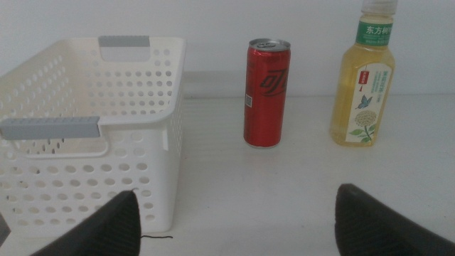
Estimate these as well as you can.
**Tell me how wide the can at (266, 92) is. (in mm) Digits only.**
52

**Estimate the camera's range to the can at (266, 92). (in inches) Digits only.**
16.3

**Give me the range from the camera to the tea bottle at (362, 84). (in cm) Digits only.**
42.0

